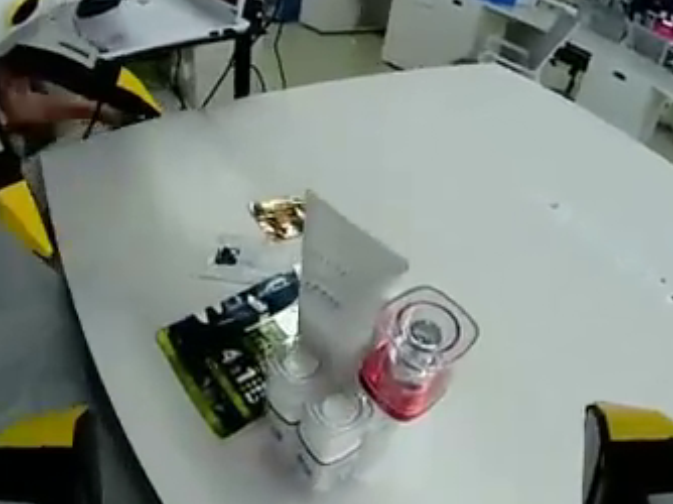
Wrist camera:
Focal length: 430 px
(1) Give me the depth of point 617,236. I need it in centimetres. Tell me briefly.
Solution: I'd estimate 52.5 cm.
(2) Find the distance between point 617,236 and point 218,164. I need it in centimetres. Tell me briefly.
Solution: Around 57.4 cm, point to point.
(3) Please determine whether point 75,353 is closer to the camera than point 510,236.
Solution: yes
